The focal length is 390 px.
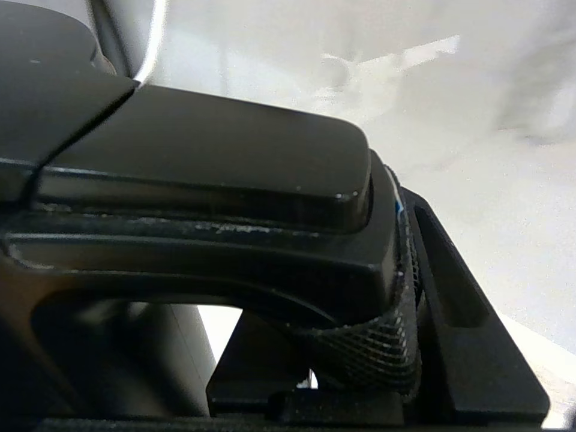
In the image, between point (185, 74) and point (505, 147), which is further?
point (185, 74)

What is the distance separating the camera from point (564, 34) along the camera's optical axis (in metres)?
0.195

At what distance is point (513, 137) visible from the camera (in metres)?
0.232

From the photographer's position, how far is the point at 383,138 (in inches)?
11.64

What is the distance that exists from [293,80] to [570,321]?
286 millimetres

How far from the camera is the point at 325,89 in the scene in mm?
312

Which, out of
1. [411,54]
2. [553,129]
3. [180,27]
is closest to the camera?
[553,129]

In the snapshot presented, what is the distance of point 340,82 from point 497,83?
4.59 inches

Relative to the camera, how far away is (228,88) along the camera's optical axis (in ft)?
1.284

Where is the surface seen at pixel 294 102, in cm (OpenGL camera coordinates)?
(0.7, 10.0, -34.1)

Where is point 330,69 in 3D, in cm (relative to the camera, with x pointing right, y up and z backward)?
(3.4, 11.4, -30.1)

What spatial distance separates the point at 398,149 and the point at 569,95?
0.379ft

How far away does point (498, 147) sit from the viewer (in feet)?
0.790

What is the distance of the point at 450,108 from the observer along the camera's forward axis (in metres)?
0.251

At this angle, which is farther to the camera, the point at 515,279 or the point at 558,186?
the point at 515,279

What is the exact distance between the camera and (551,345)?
27.4cm

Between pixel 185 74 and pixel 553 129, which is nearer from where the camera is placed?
pixel 553 129

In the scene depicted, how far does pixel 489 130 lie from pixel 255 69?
0.211 m

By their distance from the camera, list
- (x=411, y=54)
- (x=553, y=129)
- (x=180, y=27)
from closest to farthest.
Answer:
(x=553, y=129) → (x=411, y=54) → (x=180, y=27)

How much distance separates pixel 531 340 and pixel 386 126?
0.201 meters

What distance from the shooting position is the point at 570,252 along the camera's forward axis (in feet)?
0.782

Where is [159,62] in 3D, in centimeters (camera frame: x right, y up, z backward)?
(-14.0, 16.9, -44.2)

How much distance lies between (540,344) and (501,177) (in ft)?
0.458
